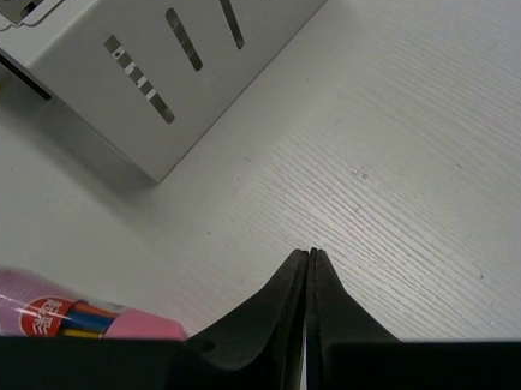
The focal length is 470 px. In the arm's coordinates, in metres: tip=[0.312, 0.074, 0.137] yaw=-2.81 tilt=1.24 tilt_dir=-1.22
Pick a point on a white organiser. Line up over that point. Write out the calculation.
White organiser: at (144, 19)
Going straight down, the gripper lands at: (331, 314)
Gap right in the image ≈ -0.079 m
Gap up in the image ≈ 0.117 m
Image right, in the arm's axes = (cos(yaw), sin(yaw)) = (cos(-2.81), sin(-2.81)) = (-0.946, -0.326)
Image up, in the arm's axes = (-sin(yaw), cos(yaw)) = (0.326, -0.946)
Move = gap right × image right + gap up × image up = -0.079 × (-0.946, -0.326) + 0.117 × (0.326, -0.946) = (0.113, -0.085) m
Target = tip + move = (0.312, 0.074) + (0.113, -0.085) = (0.425, -0.011) m
Distance to move = √(0.113² + (-0.085)²) = 0.141 m
Already lined up (within 0.02 m)? 0.141 ≥ 0.02, so no
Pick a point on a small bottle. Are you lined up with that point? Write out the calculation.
Small bottle: at (6, 301)
Going straight down, the gripper lands at: (331, 314)
Gap right in the image ≈ -0.164 m
Gap up in the image ≈ 0.000 m
Image right, in the arm's axes = (cos(yaw), sin(yaw)) = (cos(-2.81), sin(-2.81)) = (-0.946, -0.326)
Image up, in the arm's axes = (-sin(yaw), cos(yaw)) = (0.326, -0.946)
Move = gap right × image right + gap up × image up = -0.164 × (-0.946, -0.326) + 0.000 × (0.326, -0.946) = (0.155, 0.053) m
Target = tip + move = (0.312, 0.074) + (0.155, 0.053) = (0.467, 0.127) m
Distance to move = √(0.155² + 0.053²) = 0.164 m
Lined up (within 0.02 m)? 0.164 ≥ 0.02, so no
